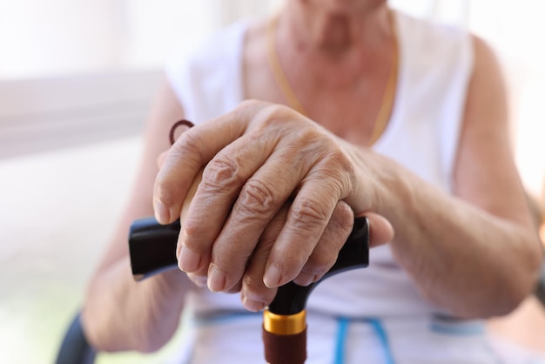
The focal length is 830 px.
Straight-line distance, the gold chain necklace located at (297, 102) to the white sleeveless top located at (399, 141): 9.8 centimeters.
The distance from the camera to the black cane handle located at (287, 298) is 47.1 centimeters.
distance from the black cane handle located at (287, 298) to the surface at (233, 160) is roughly 8.3 centimeters
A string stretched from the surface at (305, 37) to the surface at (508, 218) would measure 25.2 centimeters.
